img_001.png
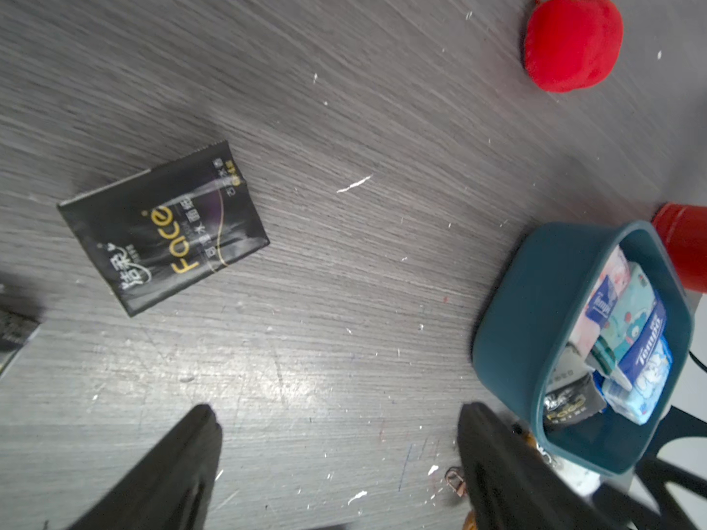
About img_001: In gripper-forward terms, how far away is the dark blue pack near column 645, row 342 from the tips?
0.145 meters

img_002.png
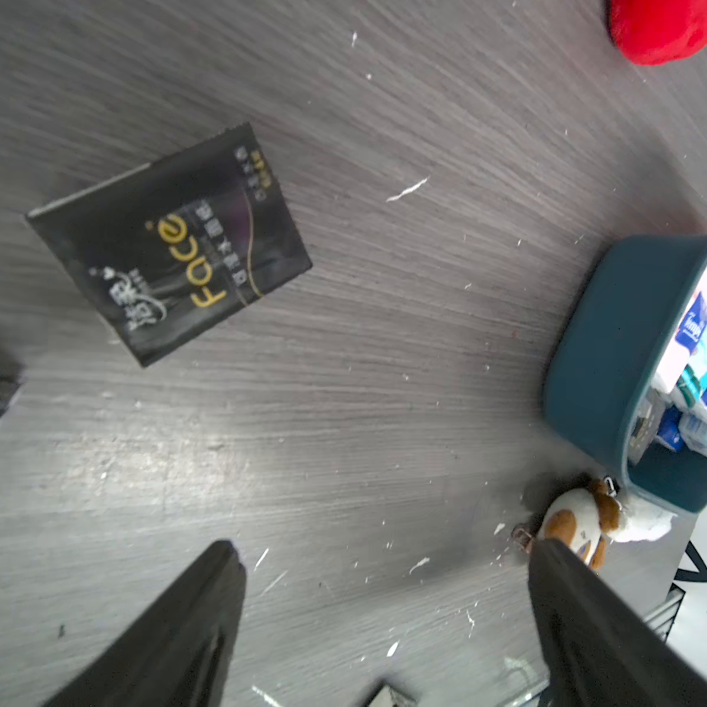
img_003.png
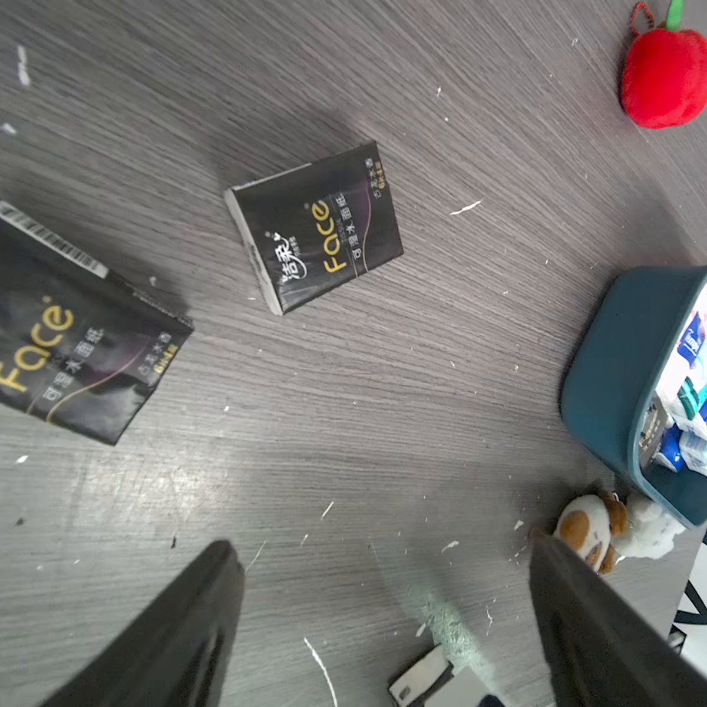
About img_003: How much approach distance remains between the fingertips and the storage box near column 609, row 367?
0.177 meters

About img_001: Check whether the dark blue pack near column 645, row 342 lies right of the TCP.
yes

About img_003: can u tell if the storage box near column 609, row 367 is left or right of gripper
right

